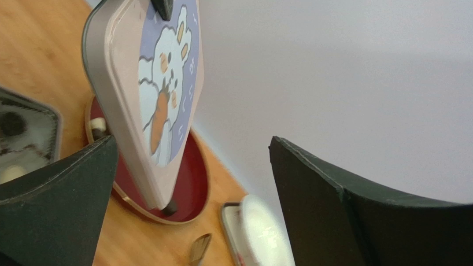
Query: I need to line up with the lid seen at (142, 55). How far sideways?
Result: left 30 mm
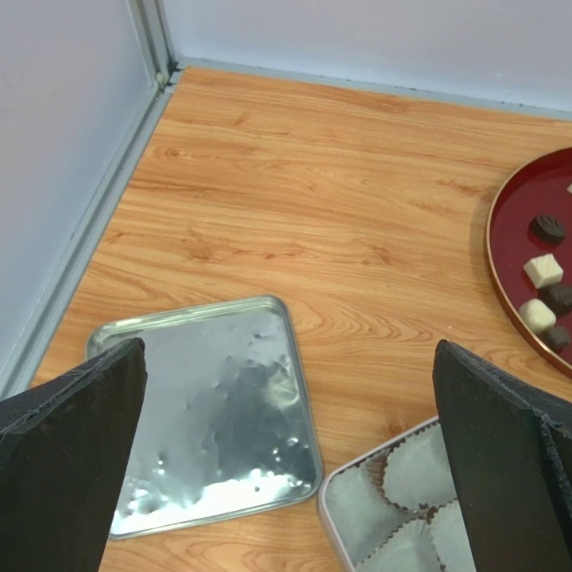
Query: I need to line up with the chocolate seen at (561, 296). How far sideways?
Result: right 249 mm
